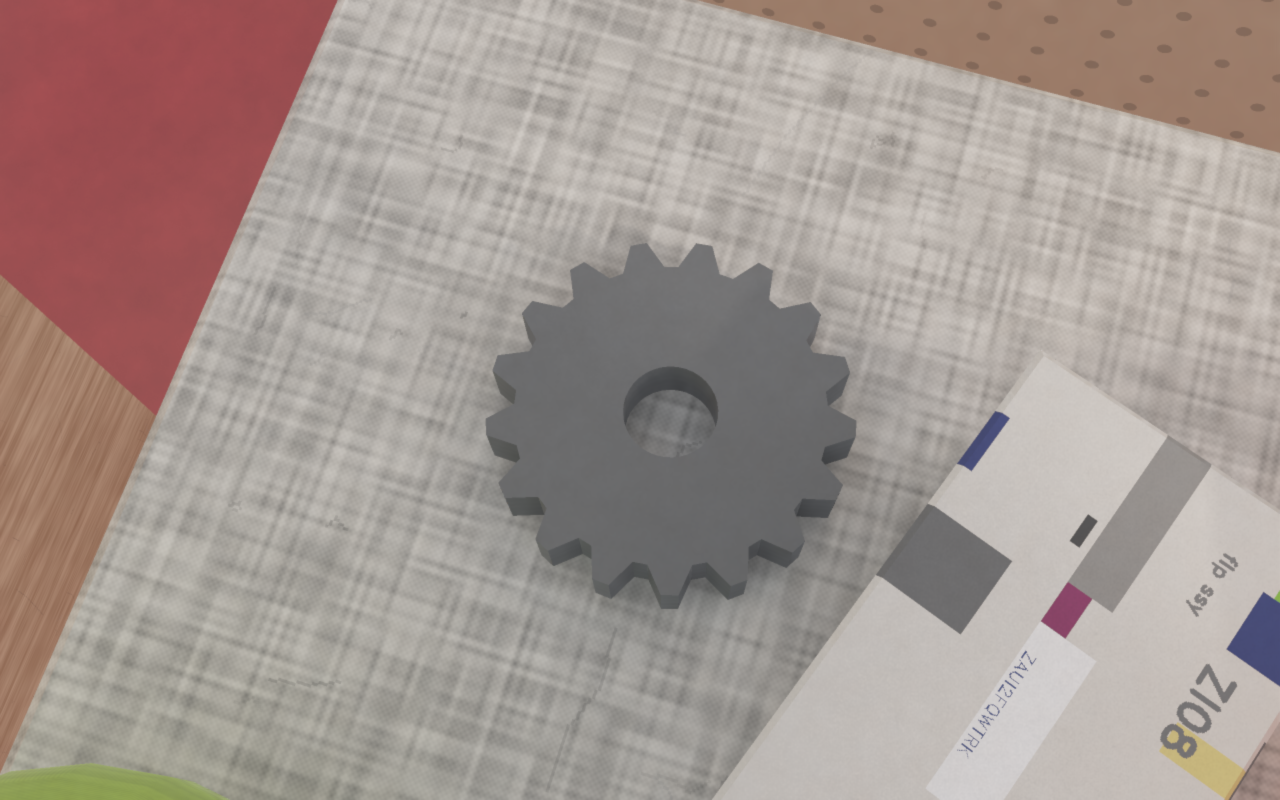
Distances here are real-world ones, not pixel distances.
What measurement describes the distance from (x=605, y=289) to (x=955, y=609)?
71mm

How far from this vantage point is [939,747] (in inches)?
6.22

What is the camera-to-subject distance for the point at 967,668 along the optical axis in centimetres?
16.0

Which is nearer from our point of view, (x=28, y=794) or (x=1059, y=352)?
(x=28, y=794)

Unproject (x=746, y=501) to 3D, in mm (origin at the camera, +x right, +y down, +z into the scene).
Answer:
(14, 14, 196)

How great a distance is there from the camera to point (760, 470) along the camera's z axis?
197mm

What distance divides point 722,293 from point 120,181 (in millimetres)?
1036

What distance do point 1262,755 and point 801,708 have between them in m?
0.075

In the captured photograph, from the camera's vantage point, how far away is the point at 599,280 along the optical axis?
0.206 meters

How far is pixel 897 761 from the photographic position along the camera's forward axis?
6.20 inches

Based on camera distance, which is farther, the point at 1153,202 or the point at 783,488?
the point at 1153,202

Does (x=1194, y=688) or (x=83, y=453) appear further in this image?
(x=83, y=453)

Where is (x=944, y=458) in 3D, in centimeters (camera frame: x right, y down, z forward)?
(4.3, 0.8, 20.8)

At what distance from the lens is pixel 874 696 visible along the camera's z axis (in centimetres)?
16.0

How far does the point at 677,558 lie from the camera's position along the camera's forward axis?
19.4cm

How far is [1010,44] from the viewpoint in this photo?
0.482 m
